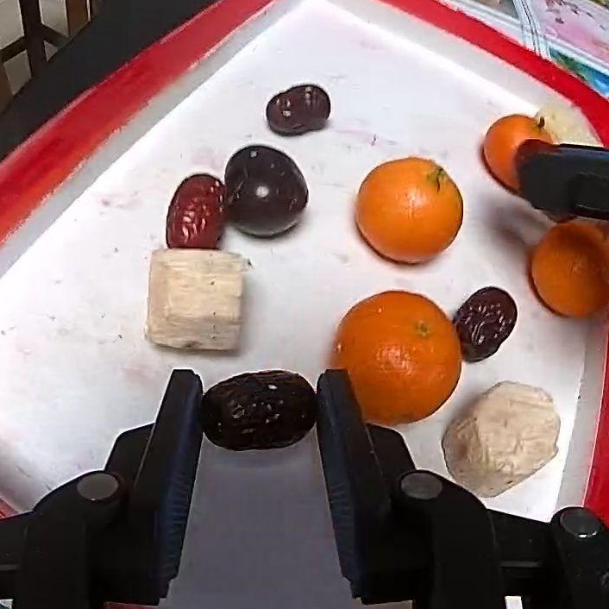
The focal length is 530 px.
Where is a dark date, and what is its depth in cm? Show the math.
Position in the image: (257, 408)
Endpoints: (256, 372), (260, 449)
Size in the image = √((260 − 256)² + (449 − 372)²) = 77 px
Actual size ≈ 1.8 cm
Depth = focal length × actual size ÷ size in the image = 530 × 1.8 ÷ 77 = 12.4 cm
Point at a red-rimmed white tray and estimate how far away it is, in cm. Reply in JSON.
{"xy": [3, 350], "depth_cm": 14.1}
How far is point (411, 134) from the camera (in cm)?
22.6
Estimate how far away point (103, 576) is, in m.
0.061
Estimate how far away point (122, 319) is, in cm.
15.4
